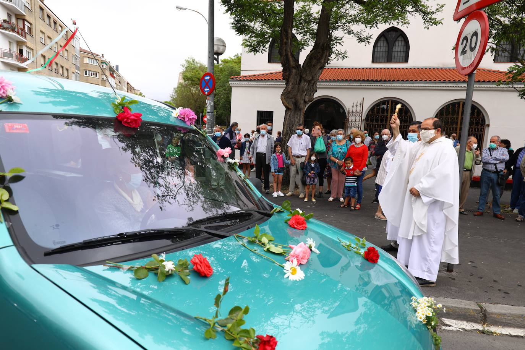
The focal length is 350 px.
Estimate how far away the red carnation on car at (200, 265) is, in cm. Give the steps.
Edge pixels: (194, 255), (209, 277)
Physical span ≈ 12.9 cm
Span in the image = √((209 - 194)² + (277 - 255)²) = 27 px
Distance from the camera = focal length · physical span / span in the image = 350 · 12.9 / 27 = 167.2 cm
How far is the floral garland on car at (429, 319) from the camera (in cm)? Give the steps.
Edge pixels: (418, 297), (440, 349)
Physical span ≈ 32.1 cm
Span in the image = √((440 - 418)² + (349 - 297)²) = 56 px
Distance from the camera = focal length · physical span / span in the image = 350 · 32.1 / 56 = 200.6 cm
